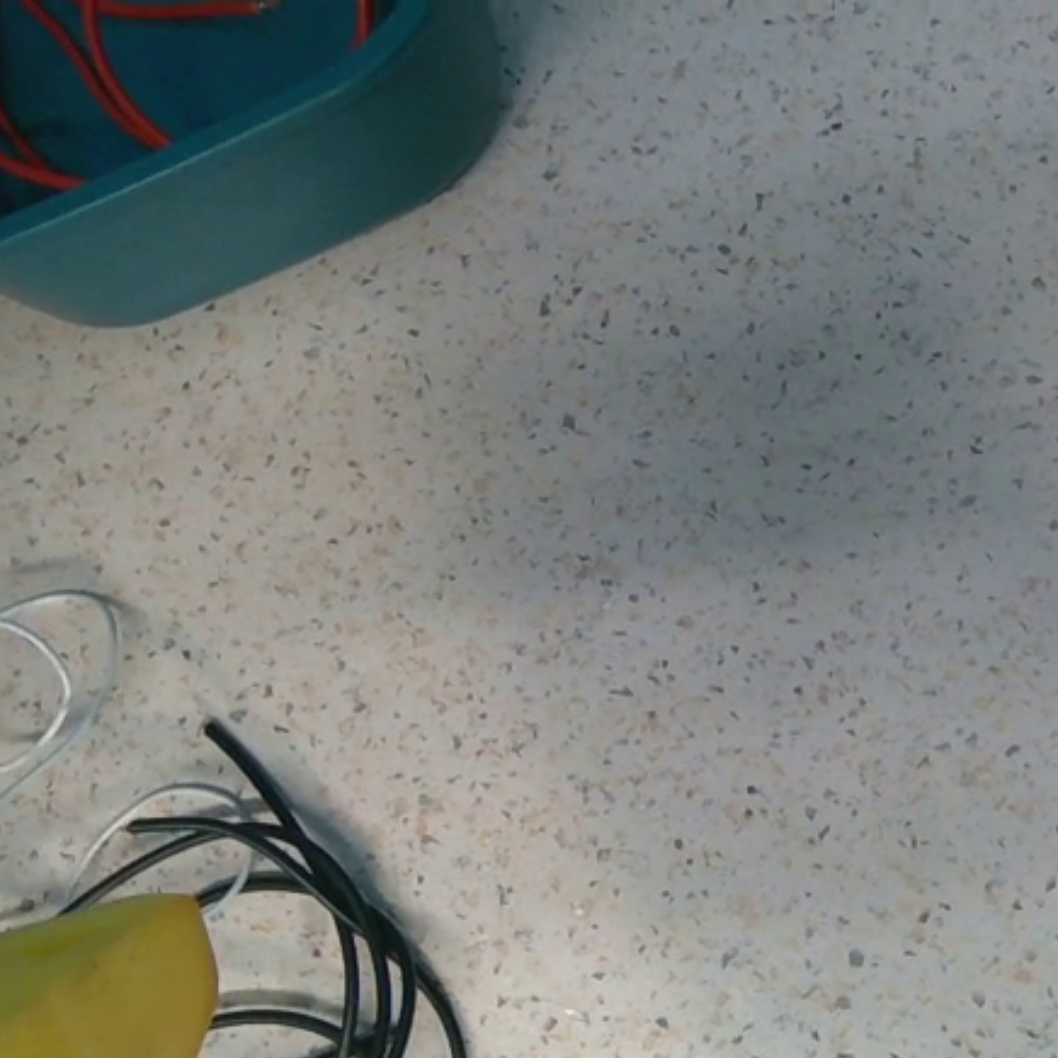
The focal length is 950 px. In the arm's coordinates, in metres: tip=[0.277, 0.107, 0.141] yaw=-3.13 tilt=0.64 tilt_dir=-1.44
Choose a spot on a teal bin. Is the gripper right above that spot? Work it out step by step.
Teal bin: pixel (311, 134)
Spot straight below the gripper: (732, 838)
Offset right in the picture ≈ -0.080 m
Offset up in the picture ≈ 0.144 m
Picture right, in the arm's axes = (cos(yaw), sin(yaw)) = (cos(-3.13), sin(-3.13)) = (-1.000, -0.012)
Picture up, in the arm's axes = (-sin(yaw), cos(yaw)) = (0.012, -1.000)
Move = offset right · picture right + offset up · picture up = -0.080 · (-1.000, -0.012) + 0.144 · (0.012, -1.000) = (0.082, -0.143) m
Target = tip + move = (0.277, 0.107) + (0.082, -0.143) = (0.359, -0.036) m
Length of the move = √(0.082² + (-0.143)²) = 0.165 m
Lined up (within 0.02 m)? 0.165 ≥ 0.02, so no
